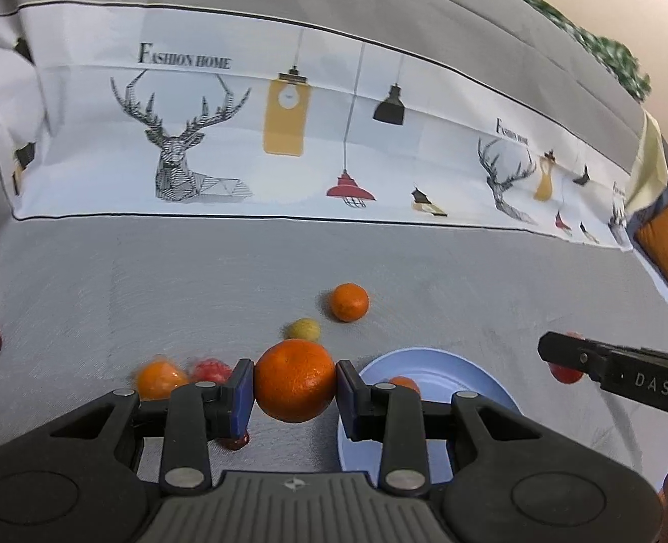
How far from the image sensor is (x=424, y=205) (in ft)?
2.00

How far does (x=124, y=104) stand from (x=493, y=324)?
553 mm

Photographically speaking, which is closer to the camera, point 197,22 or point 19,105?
point 19,105

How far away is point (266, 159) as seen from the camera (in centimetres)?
51.4

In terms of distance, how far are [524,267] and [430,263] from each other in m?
0.22

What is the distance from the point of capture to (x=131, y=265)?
331 millimetres

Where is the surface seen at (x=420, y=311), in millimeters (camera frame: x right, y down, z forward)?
(99, 45, 422)

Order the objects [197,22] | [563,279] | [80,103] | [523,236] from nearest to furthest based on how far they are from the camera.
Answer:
[80,103] → [197,22] → [563,279] → [523,236]

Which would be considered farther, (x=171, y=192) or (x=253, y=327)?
(x=171, y=192)

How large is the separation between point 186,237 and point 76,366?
0.629ft

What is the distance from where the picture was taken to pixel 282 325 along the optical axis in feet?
1.14

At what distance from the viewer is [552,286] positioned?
1.883ft

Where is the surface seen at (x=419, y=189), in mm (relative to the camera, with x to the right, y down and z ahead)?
(149, -141, 630)

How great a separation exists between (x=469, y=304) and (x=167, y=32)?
0.53 metres

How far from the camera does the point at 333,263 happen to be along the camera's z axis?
1.429ft

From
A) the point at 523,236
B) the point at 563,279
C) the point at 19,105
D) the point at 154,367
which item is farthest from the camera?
the point at 523,236

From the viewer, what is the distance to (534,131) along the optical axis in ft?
2.27

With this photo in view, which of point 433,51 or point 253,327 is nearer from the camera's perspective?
point 253,327

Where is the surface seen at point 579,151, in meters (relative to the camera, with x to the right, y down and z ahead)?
(0.632, -0.302, 0.770)

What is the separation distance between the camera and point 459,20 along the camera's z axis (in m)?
0.52

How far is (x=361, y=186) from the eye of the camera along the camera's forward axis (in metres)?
0.58

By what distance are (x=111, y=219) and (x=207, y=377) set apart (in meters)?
0.23

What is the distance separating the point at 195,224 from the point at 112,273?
12.0cm
